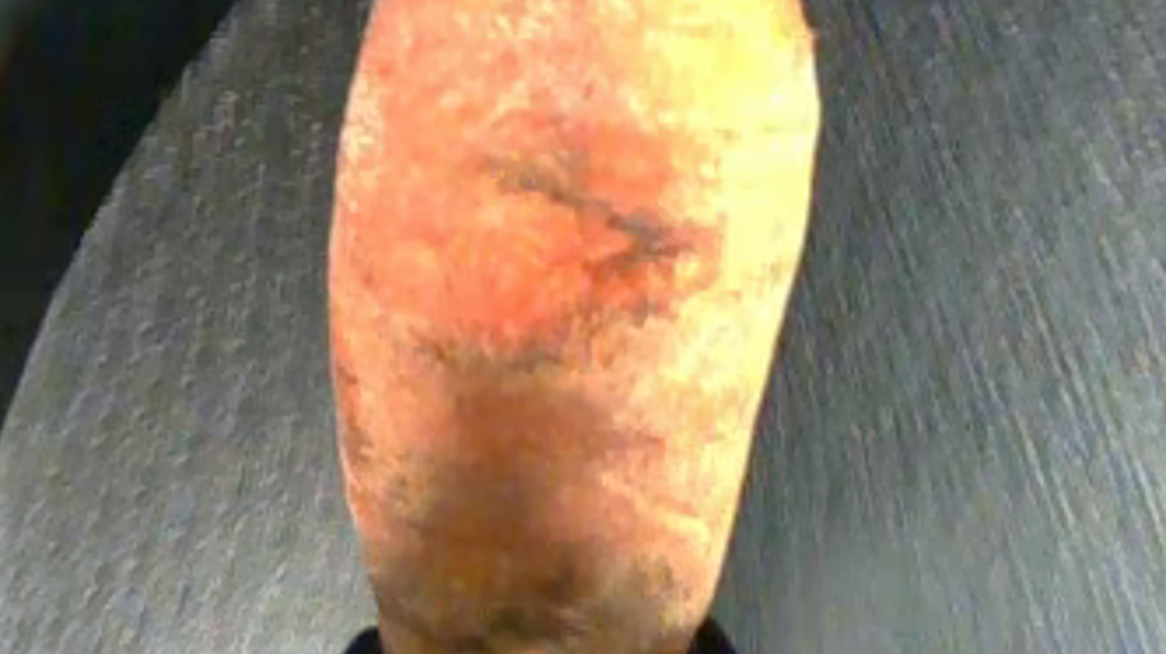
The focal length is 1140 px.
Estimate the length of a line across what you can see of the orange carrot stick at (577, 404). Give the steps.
True size ≈ 3.0 cm
Opposite edges: (329, 377), (753, 424)
Size in the image = √((753 - 329)² + (424 - 377)²) = 427 px
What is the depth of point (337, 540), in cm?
11.7
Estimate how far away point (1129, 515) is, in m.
0.10
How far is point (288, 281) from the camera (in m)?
0.11
